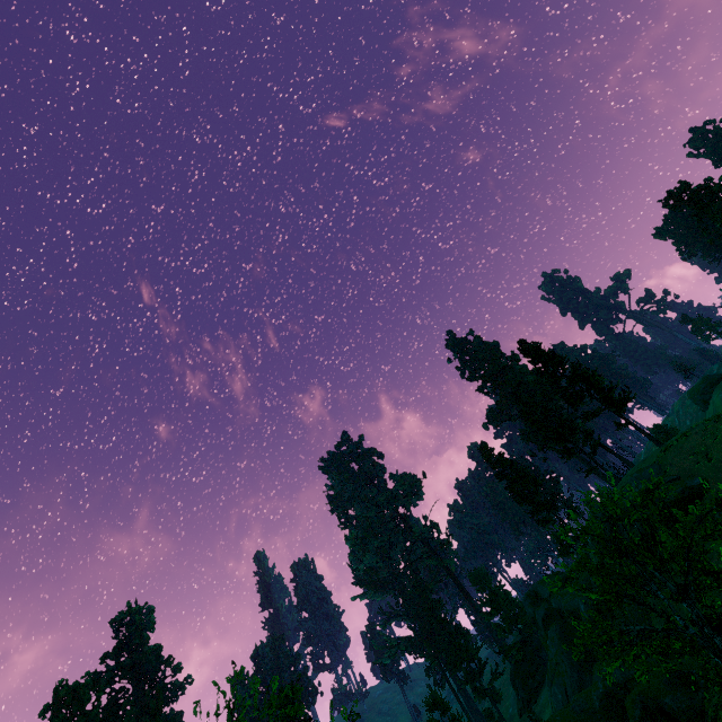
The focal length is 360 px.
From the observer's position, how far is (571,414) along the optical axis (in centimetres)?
6088

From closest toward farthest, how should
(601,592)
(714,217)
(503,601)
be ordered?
(601,592) → (714,217) → (503,601)

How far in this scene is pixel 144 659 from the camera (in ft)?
229

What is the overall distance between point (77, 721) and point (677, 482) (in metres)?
88.2

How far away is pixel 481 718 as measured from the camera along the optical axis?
64750 mm

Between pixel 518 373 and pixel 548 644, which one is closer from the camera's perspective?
pixel 548 644

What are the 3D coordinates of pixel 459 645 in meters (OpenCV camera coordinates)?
(16.41, 47.34, 60.00)

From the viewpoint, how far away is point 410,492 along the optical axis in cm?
7644

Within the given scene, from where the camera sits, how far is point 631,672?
23.0 metres

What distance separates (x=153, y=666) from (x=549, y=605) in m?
76.6

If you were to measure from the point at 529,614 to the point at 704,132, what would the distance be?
3934 inches

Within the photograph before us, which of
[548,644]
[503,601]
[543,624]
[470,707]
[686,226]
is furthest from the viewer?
[686,226]

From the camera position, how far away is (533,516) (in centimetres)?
4394

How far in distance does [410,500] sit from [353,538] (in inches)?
544

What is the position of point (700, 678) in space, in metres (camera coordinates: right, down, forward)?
(18.85, 17.66, 20.08)

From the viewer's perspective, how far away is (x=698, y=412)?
218 ft

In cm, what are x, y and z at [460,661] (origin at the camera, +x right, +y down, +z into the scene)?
(1641, 4942, 5934)

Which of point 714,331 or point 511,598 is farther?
point 714,331

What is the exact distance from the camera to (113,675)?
221ft

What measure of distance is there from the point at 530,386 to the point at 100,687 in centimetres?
8730

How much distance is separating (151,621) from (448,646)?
61.9 metres

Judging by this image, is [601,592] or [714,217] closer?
[601,592]

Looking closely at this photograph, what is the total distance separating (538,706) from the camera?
49.1 meters
